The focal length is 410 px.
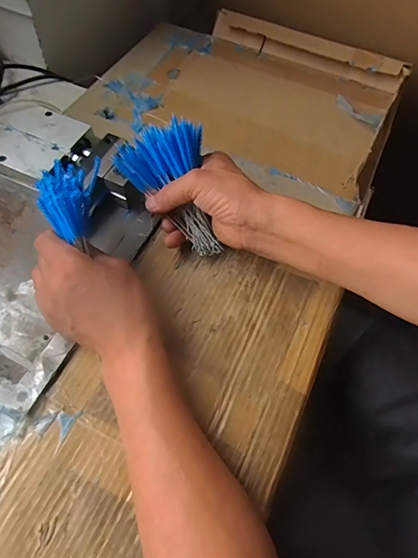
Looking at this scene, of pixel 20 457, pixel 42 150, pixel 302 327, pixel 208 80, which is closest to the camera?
pixel 20 457

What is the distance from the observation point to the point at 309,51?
24.66 inches

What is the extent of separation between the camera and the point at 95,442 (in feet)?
1.13

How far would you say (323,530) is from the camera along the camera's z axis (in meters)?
0.37

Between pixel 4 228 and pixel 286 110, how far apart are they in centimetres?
39.8

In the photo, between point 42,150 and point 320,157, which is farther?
point 320,157

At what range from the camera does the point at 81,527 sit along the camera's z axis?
31.3 centimetres

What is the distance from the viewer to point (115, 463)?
0.34 m

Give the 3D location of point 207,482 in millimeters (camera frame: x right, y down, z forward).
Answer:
(-1, 142, 283)

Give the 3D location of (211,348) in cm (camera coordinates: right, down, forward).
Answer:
(0.3, 6.7, 38.9)

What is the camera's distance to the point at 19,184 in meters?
0.46

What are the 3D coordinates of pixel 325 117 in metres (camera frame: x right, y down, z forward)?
(0.165, -0.229, 0.575)

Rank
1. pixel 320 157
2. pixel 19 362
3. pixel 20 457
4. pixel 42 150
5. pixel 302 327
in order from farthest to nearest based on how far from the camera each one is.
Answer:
1. pixel 320 157
2. pixel 42 150
3. pixel 302 327
4. pixel 19 362
5. pixel 20 457

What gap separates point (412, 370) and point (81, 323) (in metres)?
0.36

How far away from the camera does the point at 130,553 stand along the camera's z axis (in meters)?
0.31

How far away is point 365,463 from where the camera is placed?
0.41m

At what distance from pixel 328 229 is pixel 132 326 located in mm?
187

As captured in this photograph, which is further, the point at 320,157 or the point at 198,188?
the point at 320,157

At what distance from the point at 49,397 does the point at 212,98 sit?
45.1 cm

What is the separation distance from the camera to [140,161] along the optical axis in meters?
0.41

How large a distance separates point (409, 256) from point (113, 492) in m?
0.30

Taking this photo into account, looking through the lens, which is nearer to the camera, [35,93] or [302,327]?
[302,327]

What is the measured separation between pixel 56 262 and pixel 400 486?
1.266ft
